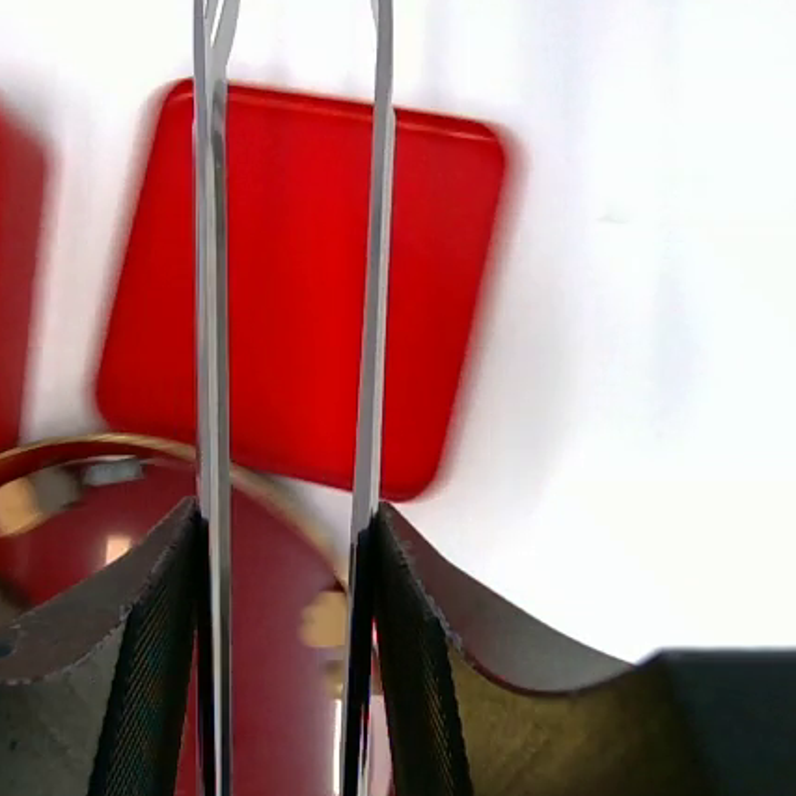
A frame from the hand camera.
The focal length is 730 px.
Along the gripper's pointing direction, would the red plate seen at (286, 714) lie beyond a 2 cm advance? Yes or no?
Yes
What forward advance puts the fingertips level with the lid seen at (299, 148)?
Something like 0.264 m.
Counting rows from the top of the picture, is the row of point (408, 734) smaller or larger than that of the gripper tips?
The row number is larger for point (408, 734).
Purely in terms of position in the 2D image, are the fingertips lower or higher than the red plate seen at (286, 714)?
The fingertips are higher in the 2D image.
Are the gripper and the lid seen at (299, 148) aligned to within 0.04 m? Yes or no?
No
